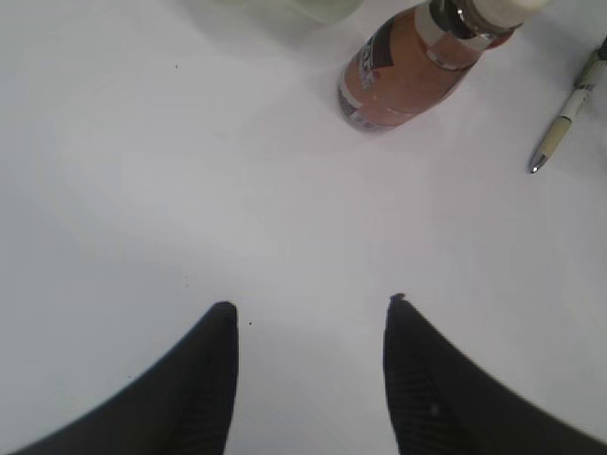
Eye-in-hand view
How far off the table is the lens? 30.9 centimeters
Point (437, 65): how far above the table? 10.5 centimeters
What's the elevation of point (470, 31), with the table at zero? 13.4 centimeters
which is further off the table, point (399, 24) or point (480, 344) point (399, 24)
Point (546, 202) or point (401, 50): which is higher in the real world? point (401, 50)
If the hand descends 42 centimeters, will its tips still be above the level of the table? no
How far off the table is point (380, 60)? 7.5 centimeters
